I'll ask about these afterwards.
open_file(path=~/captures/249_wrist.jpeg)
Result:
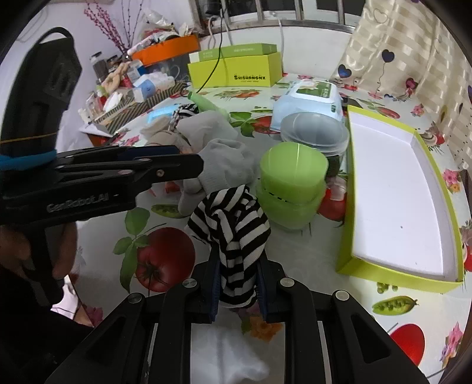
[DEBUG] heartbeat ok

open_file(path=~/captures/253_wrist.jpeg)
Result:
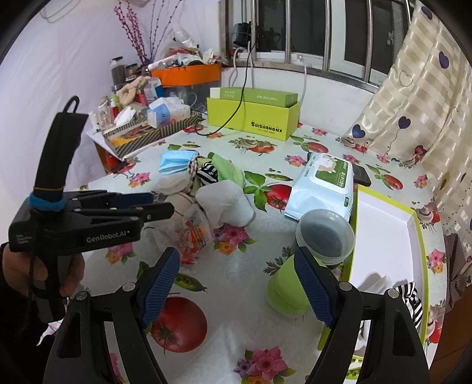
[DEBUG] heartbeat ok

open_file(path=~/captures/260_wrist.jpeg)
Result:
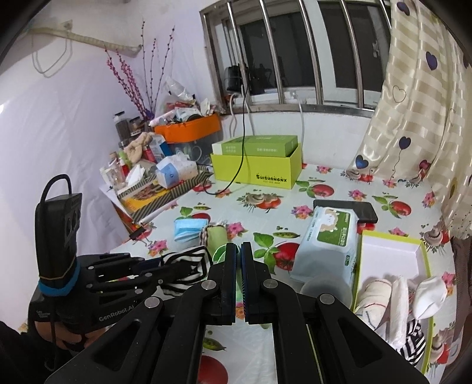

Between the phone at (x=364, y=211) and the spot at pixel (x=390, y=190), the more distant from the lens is the spot at pixel (x=390, y=190).
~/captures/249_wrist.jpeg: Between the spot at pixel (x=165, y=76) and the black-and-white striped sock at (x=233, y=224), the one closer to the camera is the black-and-white striped sock at (x=233, y=224).
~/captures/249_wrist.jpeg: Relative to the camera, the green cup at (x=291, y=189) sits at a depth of 114 mm.
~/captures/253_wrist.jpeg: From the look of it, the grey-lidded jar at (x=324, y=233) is 183 mm from the camera.
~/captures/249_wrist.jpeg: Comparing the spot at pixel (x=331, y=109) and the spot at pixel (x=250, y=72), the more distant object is the spot at pixel (x=250, y=72).
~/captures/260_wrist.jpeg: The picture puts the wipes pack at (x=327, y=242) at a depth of 242 mm.
